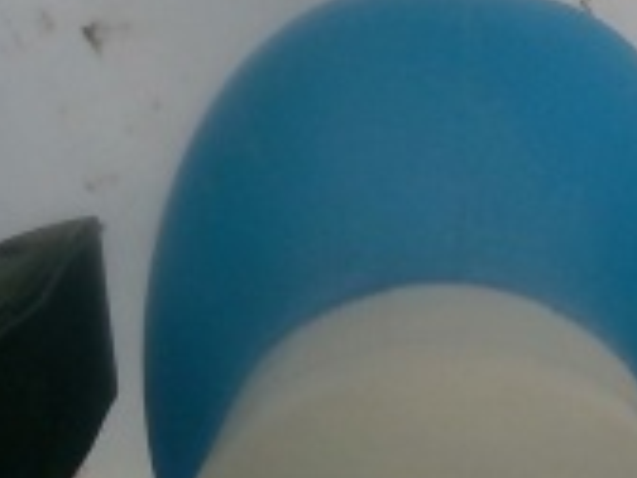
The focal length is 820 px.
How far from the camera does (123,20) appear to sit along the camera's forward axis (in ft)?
0.726

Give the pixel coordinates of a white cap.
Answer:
[437, 377]

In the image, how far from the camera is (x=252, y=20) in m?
0.218

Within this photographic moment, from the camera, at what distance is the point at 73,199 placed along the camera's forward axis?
238mm

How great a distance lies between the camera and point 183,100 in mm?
226

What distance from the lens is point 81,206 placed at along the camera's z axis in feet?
0.783

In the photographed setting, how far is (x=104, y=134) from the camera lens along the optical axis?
23.1 centimetres

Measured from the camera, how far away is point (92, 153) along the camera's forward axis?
0.233 meters
